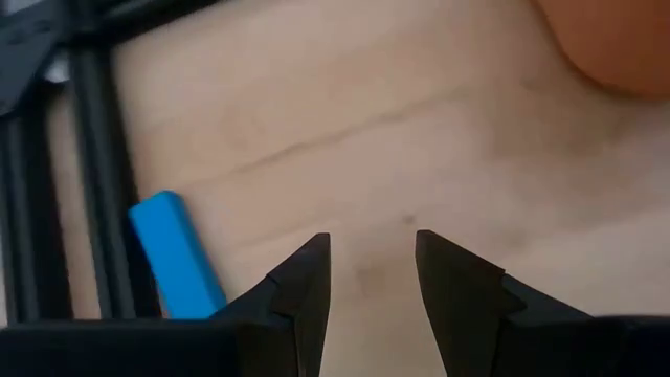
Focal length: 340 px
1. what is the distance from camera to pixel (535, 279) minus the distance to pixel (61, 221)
-3.8 cm
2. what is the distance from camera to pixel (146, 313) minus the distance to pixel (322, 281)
8.4 cm
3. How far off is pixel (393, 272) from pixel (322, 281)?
9.2 cm
